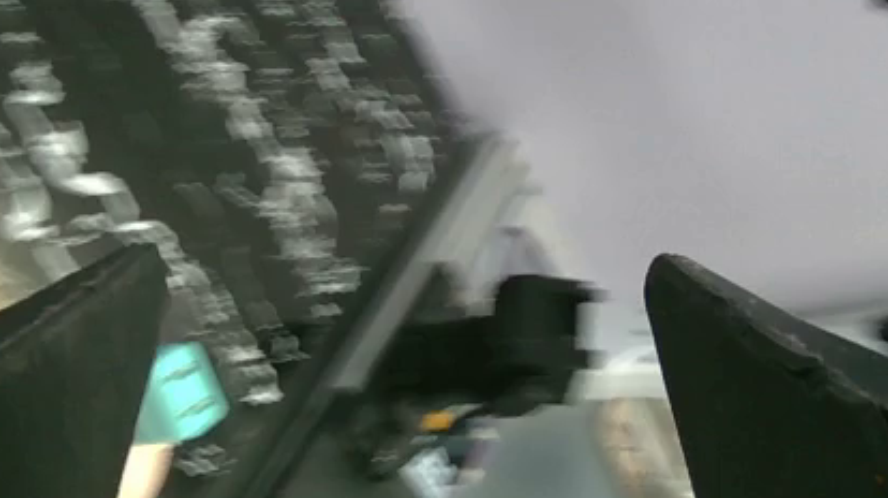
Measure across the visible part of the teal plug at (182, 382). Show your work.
Actual size ≈ 4.3 cm
Edge pixels: (182, 344), (182, 441)
Apparent size = 441 - 344 = 97 px
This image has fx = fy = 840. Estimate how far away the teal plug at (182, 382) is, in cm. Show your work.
Distance = focal length × actual size / apparent size = 840 × 4.3 / 97 = 37.2 cm
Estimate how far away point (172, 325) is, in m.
0.472
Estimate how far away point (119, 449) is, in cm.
12.5
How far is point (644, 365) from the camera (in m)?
0.538
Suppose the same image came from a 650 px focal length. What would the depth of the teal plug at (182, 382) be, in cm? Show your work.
Distance = focal length × actual size / apparent size = 650 × 4.3 / 97 = 28.8 cm
